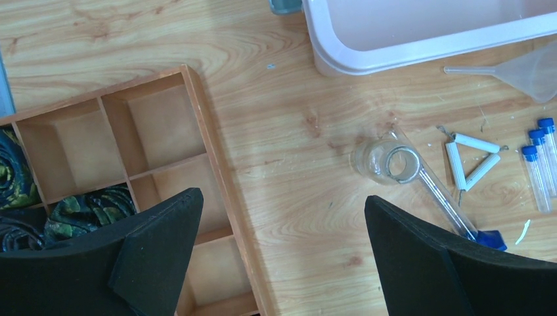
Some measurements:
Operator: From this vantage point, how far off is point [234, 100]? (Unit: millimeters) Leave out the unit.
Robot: 319
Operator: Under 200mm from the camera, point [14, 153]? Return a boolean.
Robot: false
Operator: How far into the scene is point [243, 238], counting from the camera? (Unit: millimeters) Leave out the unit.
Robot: 289
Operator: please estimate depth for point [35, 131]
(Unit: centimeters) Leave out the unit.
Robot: 28.4
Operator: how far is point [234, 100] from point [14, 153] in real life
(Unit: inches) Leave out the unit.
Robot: 8.4
